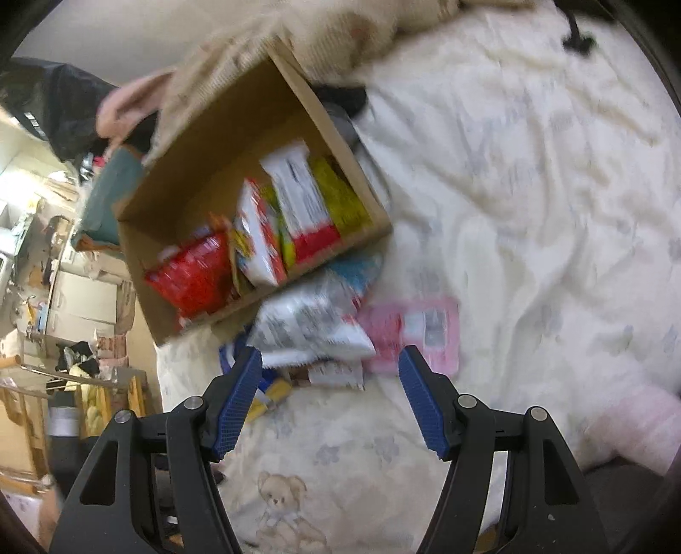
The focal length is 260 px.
How far away does the spot at (x=221, y=160) sit from the point where this was shot? (Unit: cm) Round it. Tell me briefly.
The spot at (x=221, y=160) appears at a camera distance of 28 centimeters.
How far away does the spot at (x=196, y=107) sit from the point where this was shot? (Unit: cm) Round it. Tell me briefly.
The spot at (x=196, y=107) appears at a camera distance of 46 centimeters.
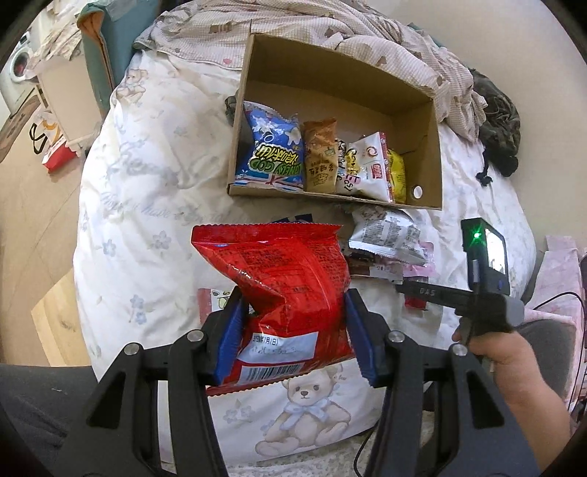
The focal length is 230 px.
How far away does the spot at (x=321, y=94) sit from the point where this was shot? (Unit: cm) Round it. Tell me briefly.
The spot at (x=321, y=94) appears at a camera distance of 30 centimeters.
How far away does the spot at (x=261, y=55) sit from the point where this was shot? (Unit: cm) Round it. Tell me briefly.
The spot at (x=261, y=55) appears at a camera distance of 21 centimeters.
